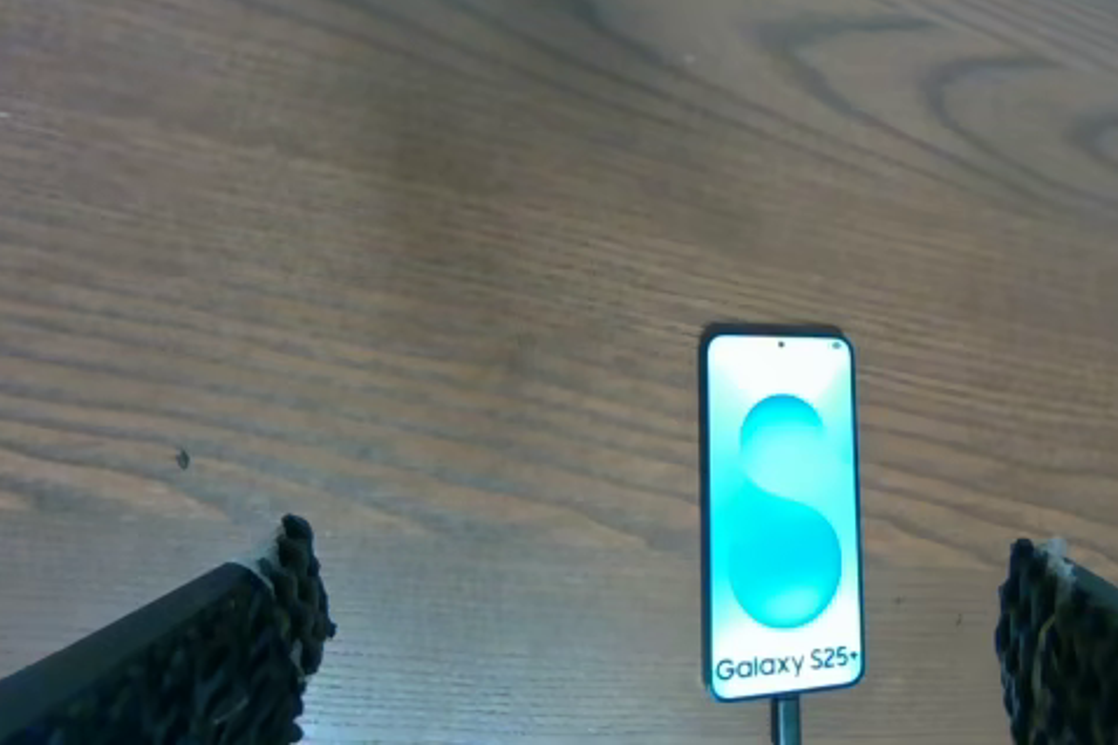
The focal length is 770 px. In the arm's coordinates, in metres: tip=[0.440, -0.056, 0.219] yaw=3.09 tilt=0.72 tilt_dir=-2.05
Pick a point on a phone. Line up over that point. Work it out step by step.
Phone: at (781, 507)
Going straight down, the gripper lands at: (473, 504)
Error right in the picture: about 0.131 m
Error up in the picture: about -0.002 m
Picture right, in the arm's axes = (cos(yaw), sin(yaw)) = (cos(3.09), sin(3.09)) = (-0.999, 0.052)
Picture up, in the arm's axes = (-sin(yaw), cos(yaw)) = (-0.052, -0.999)
Move = error right * picture right + error up * picture up = 0.131 * (-0.999, 0.052) + (-0.002) * (-0.052, -0.999) = (-0.131, 0.009) m
Target = tip + move = (0.440, -0.056) + (-0.131, 0.009) = (0.309, -0.047) m
Distance to move = sqrt((-0.131)^2 + 0.009^2) = 0.131 m
Lined up before moving (within 0.02 m)? 0.131 >= 0.02, so no
